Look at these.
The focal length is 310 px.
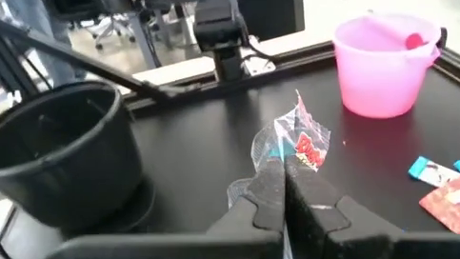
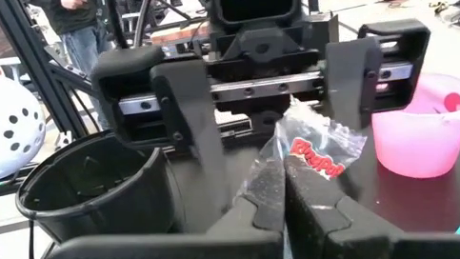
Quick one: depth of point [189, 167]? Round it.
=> Close to 2 feet.
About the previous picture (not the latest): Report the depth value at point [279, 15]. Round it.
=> Around 8 feet.
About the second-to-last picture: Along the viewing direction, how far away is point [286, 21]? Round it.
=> Roughly 8 feet.
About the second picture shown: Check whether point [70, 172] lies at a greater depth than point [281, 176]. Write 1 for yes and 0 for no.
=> 1
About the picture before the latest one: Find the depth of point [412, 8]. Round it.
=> 9 feet.
